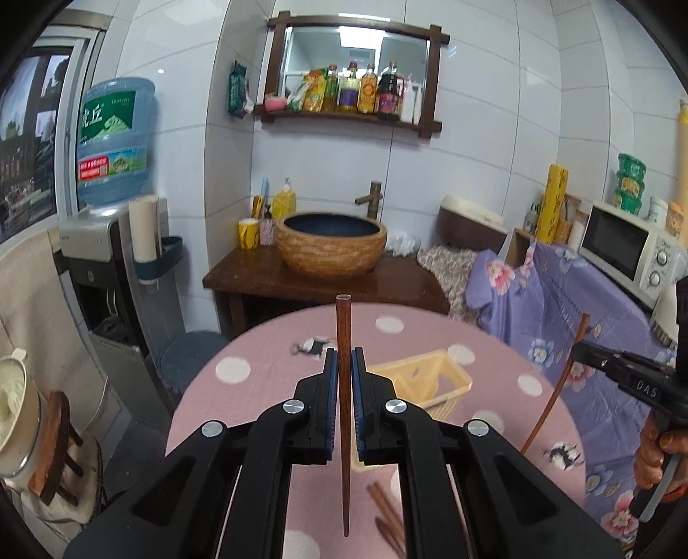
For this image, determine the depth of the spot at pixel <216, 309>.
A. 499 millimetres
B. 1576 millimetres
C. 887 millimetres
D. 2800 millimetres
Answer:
C.
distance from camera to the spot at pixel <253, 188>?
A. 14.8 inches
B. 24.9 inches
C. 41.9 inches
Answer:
C.
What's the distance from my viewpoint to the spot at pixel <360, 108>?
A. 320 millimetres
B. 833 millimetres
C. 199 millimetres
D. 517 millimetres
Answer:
B.
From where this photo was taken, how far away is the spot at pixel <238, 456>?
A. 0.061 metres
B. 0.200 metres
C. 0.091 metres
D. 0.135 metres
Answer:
A.
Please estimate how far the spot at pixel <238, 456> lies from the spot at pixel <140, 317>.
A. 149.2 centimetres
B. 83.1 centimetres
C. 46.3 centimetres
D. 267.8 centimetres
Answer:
B.
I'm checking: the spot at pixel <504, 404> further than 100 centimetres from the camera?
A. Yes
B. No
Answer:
B.
